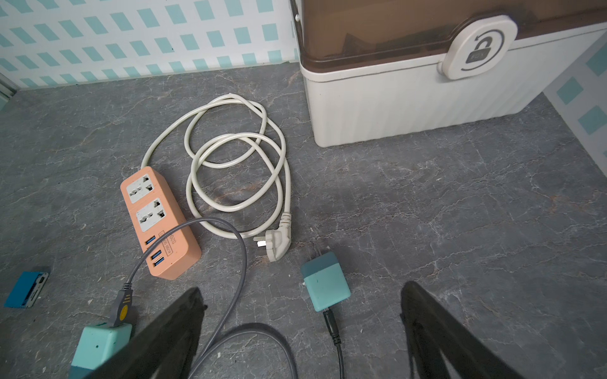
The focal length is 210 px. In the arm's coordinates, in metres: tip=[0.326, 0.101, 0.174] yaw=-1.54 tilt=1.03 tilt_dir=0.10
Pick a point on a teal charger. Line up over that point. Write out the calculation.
Teal charger: pixel (327, 287)
Going straight down, the gripper lands at: (317, 318)
Offset right in the image ~ 0.013 m
Offset up in the image ~ 0.026 m
Image right, in the arm's axes = (cos(yaw), sin(yaw)) = (cos(-1.54), sin(-1.54)) = (0.031, -1.000)
Image up, in the arm's axes = (-sin(yaw), cos(yaw)) = (1.000, 0.031)
Move = offset right * image right + offset up * image up = 0.013 * (0.031, -1.000) + 0.026 * (1.000, 0.031) = (0.026, -0.012) m
Goal = tip + move = (0.326, 0.101) + (0.026, -0.012) = (0.352, 0.089) m
Length of the move = sqrt(0.026**2 + (-0.012)**2) = 0.029 m
Lined up before the move (within 0.02 m)? 0.029 >= 0.02, so no
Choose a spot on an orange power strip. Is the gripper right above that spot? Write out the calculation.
Orange power strip: pixel (154, 211)
Going straight down, the gripper lands at: (317, 318)
Offset right in the image ~ -0.213 m
Offset up in the image ~ 0.115 m
Image right, in the arm's axes = (cos(yaw), sin(yaw)) = (cos(-1.54), sin(-1.54)) = (0.031, -1.000)
Image up, in the arm's axes = (-sin(yaw), cos(yaw)) = (1.000, 0.031)
Move = offset right * image right + offset up * image up = -0.213 * (0.031, -1.000) + 0.115 * (1.000, 0.031) = (0.108, 0.217) m
Goal = tip + move = (0.326, 0.101) + (0.108, 0.217) = (0.434, 0.318) m
Length of the move = sqrt(0.108**2 + 0.217**2) = 0.242 m
Lined up (within 0.02 m)? 0.242 >= 0.02, so no
